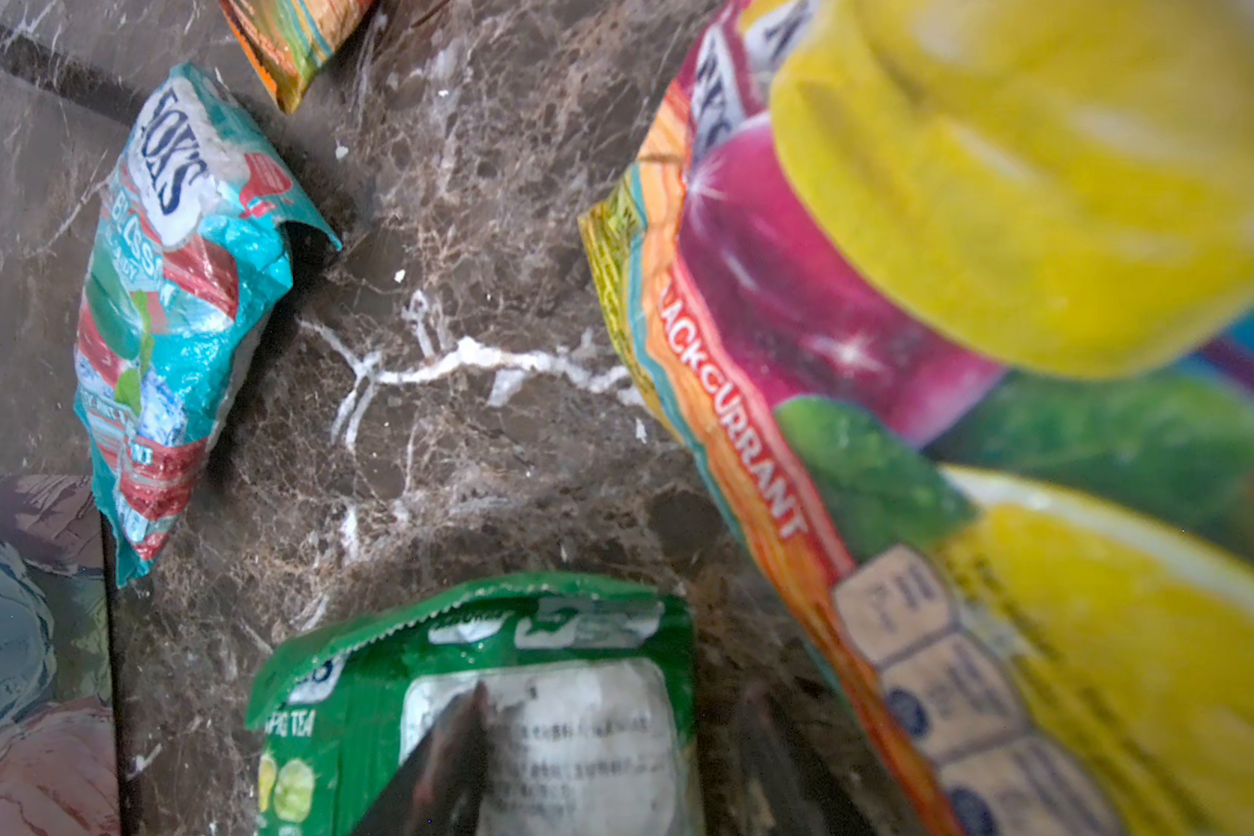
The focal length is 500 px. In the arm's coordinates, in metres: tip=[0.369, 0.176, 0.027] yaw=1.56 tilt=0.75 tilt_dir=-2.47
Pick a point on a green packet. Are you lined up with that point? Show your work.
Green packet: at (576, 648)
Going straight down, the gripper lands at: (607, 717)
Gap right in the picture ≈ -0.001 m
Gap up in the picture ≈ 0.014 m
Picture right, in the arm's axes = (cos(yaw), sin(yaw)) = (cos(1.56), sin(1.56)) = (0.011, 1.000)
Picture up, in the arm's axes = (-sin(yaw), cos(yaw)) = (-1.000, 0.011)
Move = gap right × picture right + gap up × picture up = -0.001 × (0.011, 1.000) + 0.014 × (-1.000, 0.011) = (-0.014, -0.001) m
New position = tip + move = (0.369, 0.176) + (-0.014, -0.001) = (0.355, 0.175) m
Length of the move = √((-0.014)² + (-0.001)²) = 0.014 m
Lined up (within 0.02 m)? 0.014 < 0.02, so yes
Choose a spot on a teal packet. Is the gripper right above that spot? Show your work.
Teal packet: at (187, 280)
Going straight down, the gripper lands at: (607, 717)
Gap right in the picture ≈ -0.134 m
Gap up in the picture ≈ 0.098 m
Picture right, in the arm's axes = (cos(yaw), sin(yaw)) = (cos(1.56), sin(1.56)) = (0.011, 1.000)
Picture up, in the arm's axes = (-sin(yaw), cos(yaw)) = (-1.000, 0.011)
Move = gap right × picture right + gap up × picture up = -0.134 × (0.011, 1.000) + 0.098 × (-1.000, 0.011) = (-0.099, -0.133) m
New position = tip + move = (0.369, 0.176) + (-0.099, -0.133) = (0.270, 0.043) m
Length of the move = √((-0.099)² + (-0.133)²) = 0.166 m
Lined up (within 0.02 m)? 0.166 ≥ 0.02, so no
